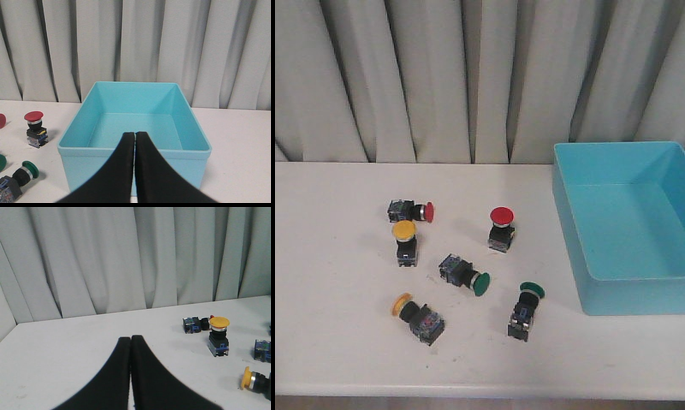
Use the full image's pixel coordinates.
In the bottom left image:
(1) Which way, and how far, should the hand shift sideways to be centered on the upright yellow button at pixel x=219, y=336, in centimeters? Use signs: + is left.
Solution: -16.7
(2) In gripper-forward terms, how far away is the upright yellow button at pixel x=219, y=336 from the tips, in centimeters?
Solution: 25.8
